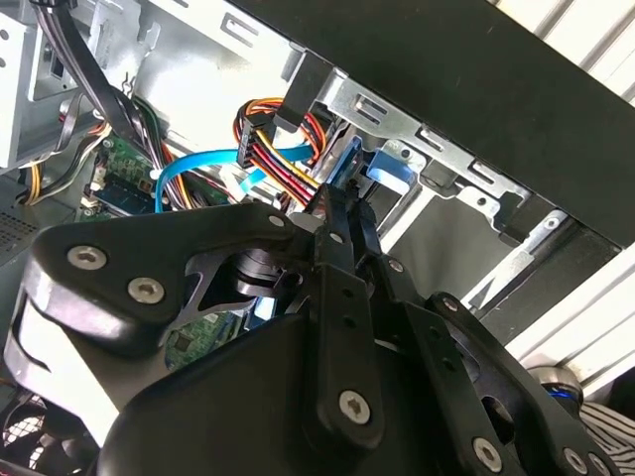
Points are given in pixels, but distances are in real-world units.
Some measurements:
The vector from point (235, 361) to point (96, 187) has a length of 288 mm.
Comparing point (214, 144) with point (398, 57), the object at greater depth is point (214, 144).
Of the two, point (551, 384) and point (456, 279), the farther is point (551, 384).
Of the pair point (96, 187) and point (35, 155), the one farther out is point (96, 187).
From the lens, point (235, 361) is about 70 mm away.
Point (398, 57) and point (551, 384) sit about 403 mm from each other.
